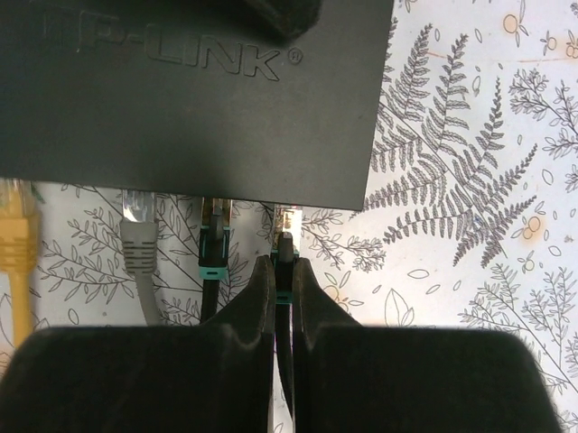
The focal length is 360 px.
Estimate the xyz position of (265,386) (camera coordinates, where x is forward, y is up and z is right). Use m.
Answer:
(0.061, -0.029, -0.004)

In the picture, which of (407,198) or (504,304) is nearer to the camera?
(407,198)

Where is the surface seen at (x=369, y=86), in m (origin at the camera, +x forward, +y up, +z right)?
(0.131, 0.050, 0.030)

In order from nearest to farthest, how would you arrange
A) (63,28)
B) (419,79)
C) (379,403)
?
(379,403) → (63,28) → (419,79)

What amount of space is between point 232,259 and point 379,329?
131 mm

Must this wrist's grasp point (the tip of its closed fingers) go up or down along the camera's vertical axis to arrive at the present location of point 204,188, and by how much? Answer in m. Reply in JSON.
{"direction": "up", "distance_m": 0.030}

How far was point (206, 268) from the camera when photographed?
139 millimetres

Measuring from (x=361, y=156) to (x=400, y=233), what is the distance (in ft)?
0.20

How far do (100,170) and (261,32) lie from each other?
0.228ft

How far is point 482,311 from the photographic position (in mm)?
201

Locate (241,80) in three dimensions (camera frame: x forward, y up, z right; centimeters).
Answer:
(12.0, 4.7, -1.6)

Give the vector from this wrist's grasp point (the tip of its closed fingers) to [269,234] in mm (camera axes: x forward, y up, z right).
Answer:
(14, 13, -8)

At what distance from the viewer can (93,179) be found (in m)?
0.11

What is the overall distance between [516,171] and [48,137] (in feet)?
0.70

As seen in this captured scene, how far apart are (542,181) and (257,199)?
166 mm

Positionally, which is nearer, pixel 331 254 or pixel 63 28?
pixel 63 28

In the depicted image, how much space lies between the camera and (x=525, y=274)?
20.4 cm

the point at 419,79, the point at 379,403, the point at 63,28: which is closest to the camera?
the point at 379,403

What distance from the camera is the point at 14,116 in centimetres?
10.6

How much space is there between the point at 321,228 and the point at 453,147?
79 millimetres

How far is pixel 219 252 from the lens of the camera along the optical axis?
139 millimetres

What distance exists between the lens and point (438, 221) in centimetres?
18.3

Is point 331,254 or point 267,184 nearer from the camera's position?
point 267,184

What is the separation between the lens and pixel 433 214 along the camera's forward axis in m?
0.18

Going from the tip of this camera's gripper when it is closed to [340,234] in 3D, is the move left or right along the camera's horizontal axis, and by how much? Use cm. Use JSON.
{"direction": "right", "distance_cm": 2.6}

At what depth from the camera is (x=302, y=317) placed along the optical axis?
0.277 feet

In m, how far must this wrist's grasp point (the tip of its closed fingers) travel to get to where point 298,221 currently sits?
0.02
